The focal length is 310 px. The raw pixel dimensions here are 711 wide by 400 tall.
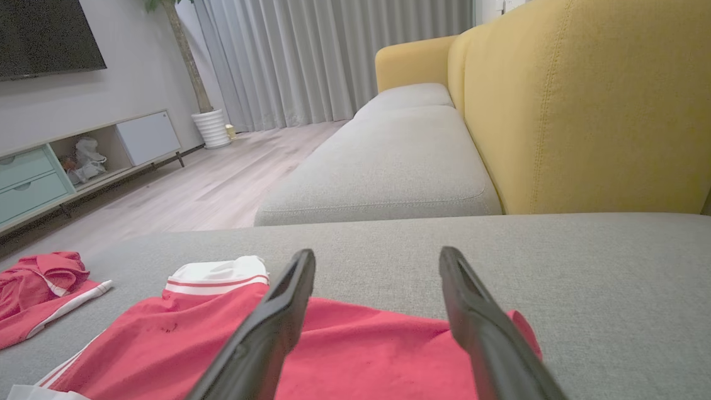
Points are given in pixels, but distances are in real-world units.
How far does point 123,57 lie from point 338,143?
9.268 feet

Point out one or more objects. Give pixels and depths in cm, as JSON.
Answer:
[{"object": "garment", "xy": [347, 366], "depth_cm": 23.2}]

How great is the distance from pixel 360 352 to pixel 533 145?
0.462 metres

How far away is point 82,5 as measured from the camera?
2531 millimetres

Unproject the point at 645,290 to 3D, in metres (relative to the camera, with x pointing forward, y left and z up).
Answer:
(0.259, -0.269, -0.083)

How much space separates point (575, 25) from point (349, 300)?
0.490 meters

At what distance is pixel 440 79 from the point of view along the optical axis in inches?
104.72

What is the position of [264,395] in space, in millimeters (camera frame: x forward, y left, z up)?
(66, 21, -44)

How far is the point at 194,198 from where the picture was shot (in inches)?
79.77

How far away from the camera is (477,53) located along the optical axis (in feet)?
3.542

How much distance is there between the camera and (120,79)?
2796 millimetres

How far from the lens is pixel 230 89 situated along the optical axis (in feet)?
13.416

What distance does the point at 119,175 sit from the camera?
2.348m

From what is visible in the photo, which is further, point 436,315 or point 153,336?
point 153,336

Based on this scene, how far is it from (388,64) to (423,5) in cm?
107.7

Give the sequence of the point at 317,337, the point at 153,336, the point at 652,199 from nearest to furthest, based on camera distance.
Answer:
the point at 317,337
the point at 153,336
the point at 652,199

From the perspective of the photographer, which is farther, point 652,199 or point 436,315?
point 652,199

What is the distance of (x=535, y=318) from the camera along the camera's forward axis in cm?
25.2
